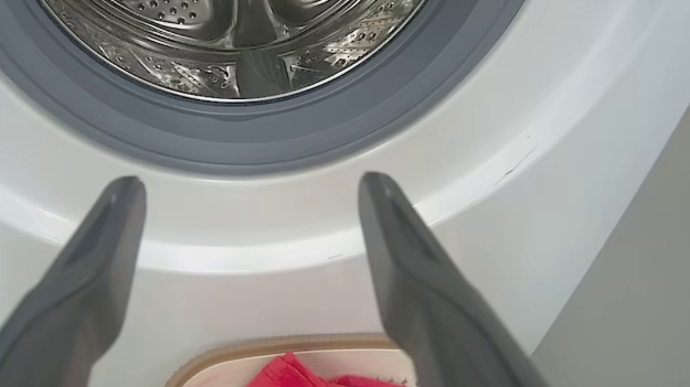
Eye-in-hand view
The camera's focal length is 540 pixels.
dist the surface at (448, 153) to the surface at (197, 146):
0.183 metres.
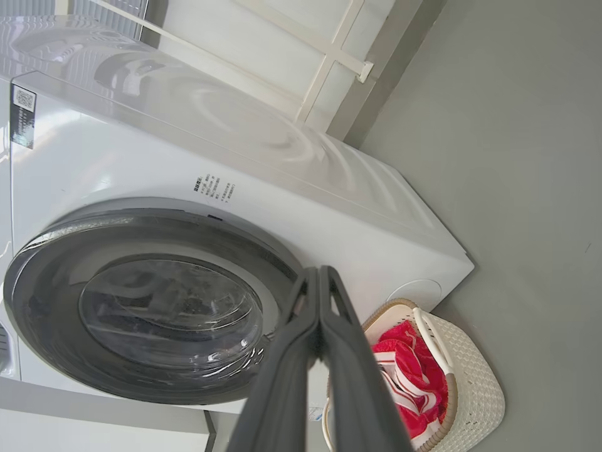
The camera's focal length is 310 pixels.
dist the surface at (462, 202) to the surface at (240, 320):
0.537 metres.
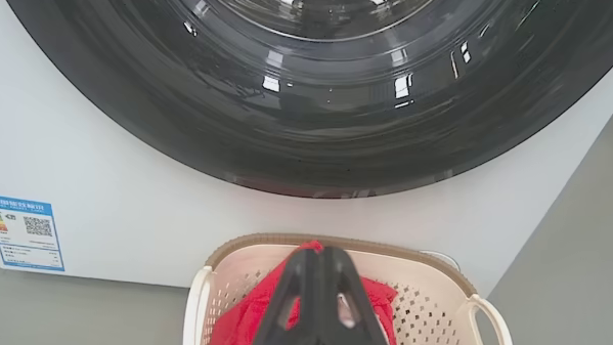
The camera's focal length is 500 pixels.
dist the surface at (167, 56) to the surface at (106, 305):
0.314 metres.
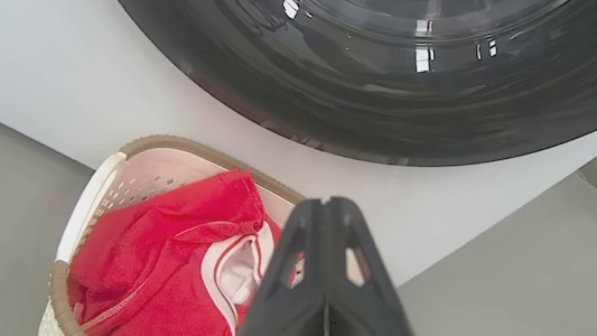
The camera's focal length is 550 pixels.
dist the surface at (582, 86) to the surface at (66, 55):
0.440 metres.
